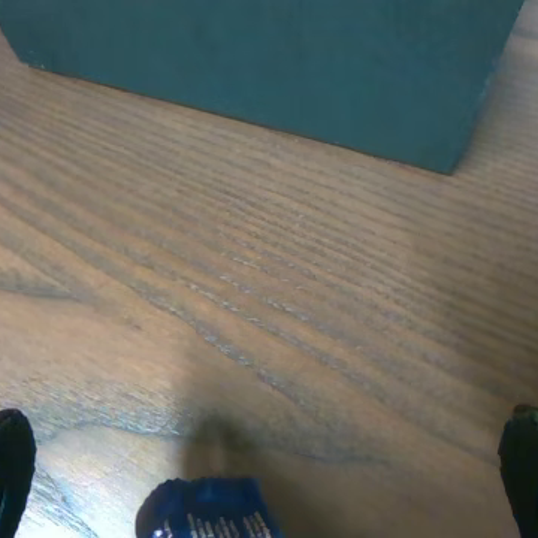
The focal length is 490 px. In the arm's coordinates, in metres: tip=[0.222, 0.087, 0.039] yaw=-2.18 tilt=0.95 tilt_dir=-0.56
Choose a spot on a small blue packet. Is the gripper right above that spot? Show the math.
Small blue packet: at (209, 507)
Going straight down, the gripper lands at: (275, 475)
Gap right in the picture ≈ -0.015 m
Gap up in the picture ≈ -0.009 m
Picture right, in the arm's axes = (cos(yaw), sin(yaw)) = (cos(-2.18), sin(-2.18)) = (-0.572, -0.820)
Picture up, in the arm's axes = (-sin(yaw), cos(yaw)) = (0.820, -0.572)
Move = gap right · picture right + gap up · picture up = -0.015 · (-0.572, -0.820) + (-0.009) · (0.820, -0.572) = (0.001, 0.017) m
New position = tip + move = (0.222, 0.087) + (0.001, 0.017) = (0.223, 0.104) m
Distance to move = √(0.001² + 0.017²) = 0.017 m
Lined up (within 0.02 m)? 0.017 < 0.02, so yes
